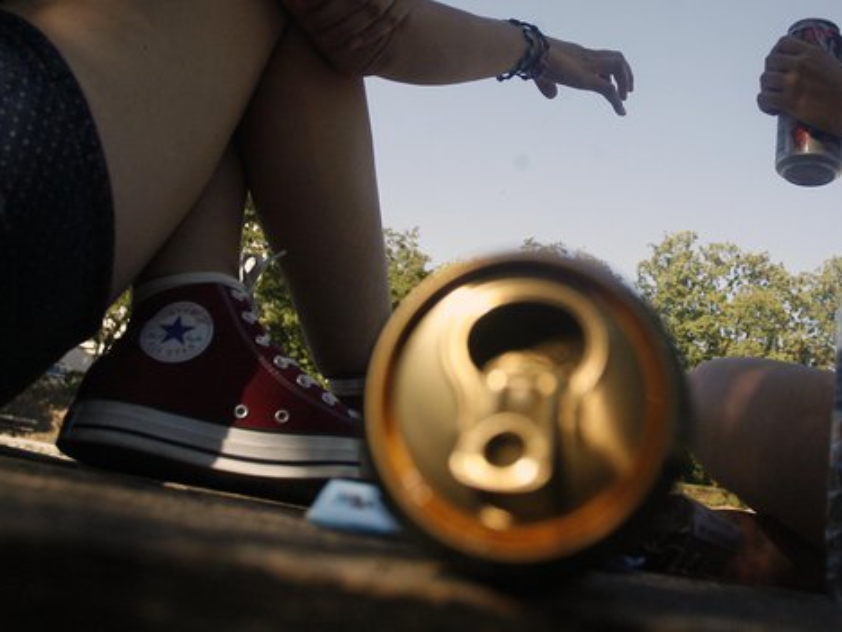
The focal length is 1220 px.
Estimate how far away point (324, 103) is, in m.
0.99
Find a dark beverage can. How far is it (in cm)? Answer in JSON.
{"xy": [801, 137], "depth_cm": 113.2}
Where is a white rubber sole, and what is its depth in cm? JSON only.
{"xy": [209, 443], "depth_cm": 87.7}
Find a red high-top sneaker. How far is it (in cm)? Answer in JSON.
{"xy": [209, 400], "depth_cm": 88.6}
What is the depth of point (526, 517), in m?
0.55
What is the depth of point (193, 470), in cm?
86.5
